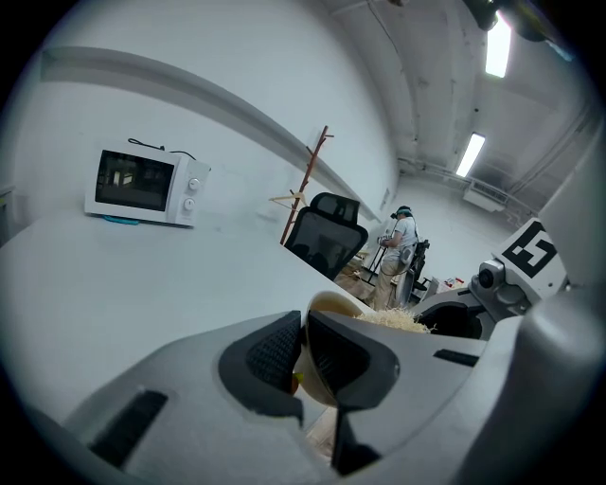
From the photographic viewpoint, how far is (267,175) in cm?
113.5

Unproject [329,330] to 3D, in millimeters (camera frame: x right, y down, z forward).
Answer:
(17, 55, 80)

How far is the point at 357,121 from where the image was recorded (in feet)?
4.628

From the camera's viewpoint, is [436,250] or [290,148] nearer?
[290,148]

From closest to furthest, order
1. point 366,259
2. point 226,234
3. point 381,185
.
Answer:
1. point 226,234
2. point 381,185
3. point 366,259

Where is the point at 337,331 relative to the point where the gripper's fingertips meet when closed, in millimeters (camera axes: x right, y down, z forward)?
(12, -1, -35)

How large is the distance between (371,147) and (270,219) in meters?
1.936

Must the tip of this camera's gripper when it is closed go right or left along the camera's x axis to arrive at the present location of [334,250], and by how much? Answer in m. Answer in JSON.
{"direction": "right", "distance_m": 0.185}

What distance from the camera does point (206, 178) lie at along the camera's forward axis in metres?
0.446

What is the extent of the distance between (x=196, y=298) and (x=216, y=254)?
202mm

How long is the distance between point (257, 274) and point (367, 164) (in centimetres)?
233.7

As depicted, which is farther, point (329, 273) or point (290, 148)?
point (290, 148)

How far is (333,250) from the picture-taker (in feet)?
2.819

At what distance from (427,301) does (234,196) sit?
1.188 metres

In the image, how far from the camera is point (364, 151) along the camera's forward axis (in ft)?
5.765

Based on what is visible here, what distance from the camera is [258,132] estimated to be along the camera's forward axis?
913 millimetres

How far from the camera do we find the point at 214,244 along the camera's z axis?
17.76 inches

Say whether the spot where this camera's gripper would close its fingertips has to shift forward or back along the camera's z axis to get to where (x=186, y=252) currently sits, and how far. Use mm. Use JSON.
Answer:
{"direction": "forward", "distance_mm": 227}

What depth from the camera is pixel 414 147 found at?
2.228m

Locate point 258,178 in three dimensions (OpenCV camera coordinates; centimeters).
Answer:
(-36.3, -52.1, 109.5)

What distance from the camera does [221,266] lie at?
0.357 meters

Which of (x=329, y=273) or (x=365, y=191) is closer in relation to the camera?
(x=329, y=273)

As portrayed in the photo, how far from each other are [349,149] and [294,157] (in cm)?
80.0

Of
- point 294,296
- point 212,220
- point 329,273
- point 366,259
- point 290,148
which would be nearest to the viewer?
point 294,296

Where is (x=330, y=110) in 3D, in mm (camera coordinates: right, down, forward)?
(272, -1285, 1093)

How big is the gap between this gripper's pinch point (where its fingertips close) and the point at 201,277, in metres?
0.300

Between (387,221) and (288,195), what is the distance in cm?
348.8
